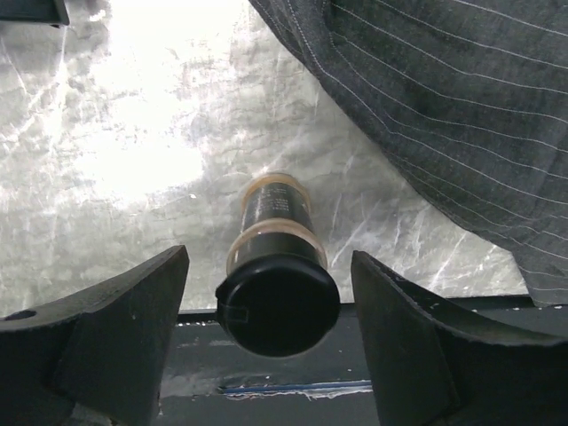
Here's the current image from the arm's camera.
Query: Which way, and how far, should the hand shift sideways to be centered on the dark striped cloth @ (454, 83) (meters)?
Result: 0.082 m to the right or so.
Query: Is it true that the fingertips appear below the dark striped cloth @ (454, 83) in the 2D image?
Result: Yes.
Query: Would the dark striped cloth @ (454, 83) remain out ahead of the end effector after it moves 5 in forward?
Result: no
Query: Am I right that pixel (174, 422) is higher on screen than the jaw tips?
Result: No.
